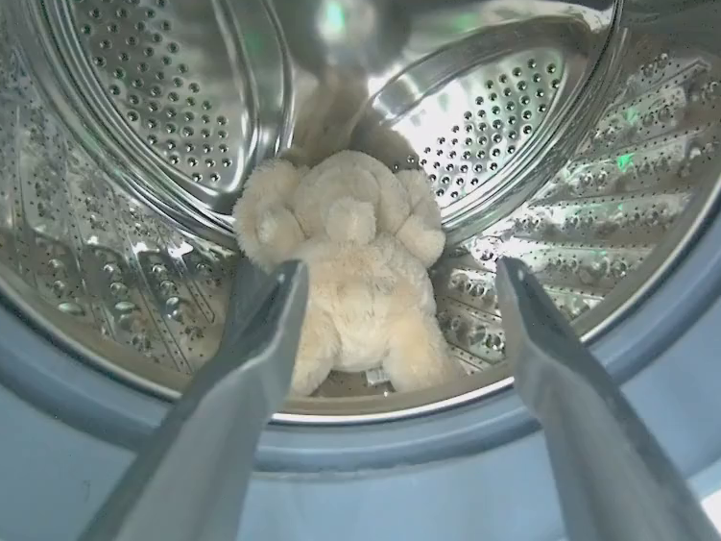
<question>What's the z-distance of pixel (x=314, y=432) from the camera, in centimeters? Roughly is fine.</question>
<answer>25 centimeters</answer>
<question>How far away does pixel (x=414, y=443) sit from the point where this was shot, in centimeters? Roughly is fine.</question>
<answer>24 centimeters</answer>
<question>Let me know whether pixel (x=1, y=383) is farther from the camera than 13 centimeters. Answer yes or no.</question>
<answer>yes</answer>
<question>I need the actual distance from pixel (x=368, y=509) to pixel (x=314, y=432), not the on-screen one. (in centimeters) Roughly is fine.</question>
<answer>5 centimeters</answer>
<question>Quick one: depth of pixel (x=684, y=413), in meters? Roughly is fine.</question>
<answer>0.18 meters</answer>
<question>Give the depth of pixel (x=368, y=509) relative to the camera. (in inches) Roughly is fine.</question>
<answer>9 inches</answer>
